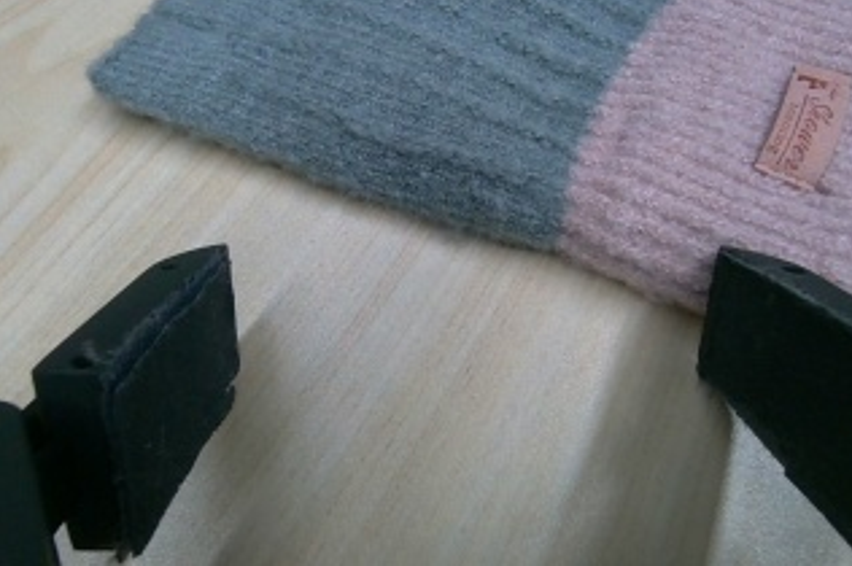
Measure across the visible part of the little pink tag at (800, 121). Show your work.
Physical size: about 1.2 cm
Edge pixels: (779, 113), (836, 137)
Size in the image = sqrt((836 - 779)^2 + (137 - 113)^2) = 62 px
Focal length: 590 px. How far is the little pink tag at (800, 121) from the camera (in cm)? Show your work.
Distance = focal length * physical size / size in the image = 590 * 1.2 / 62 = 11.4 cm
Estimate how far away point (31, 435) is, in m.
0.06
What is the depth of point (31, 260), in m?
0.11
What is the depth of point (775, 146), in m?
0.11
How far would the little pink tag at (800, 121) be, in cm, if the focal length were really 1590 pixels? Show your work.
Distance = focal length * physical size / size in the image = 1590 * 1.2 / 62 = 30.8 cm
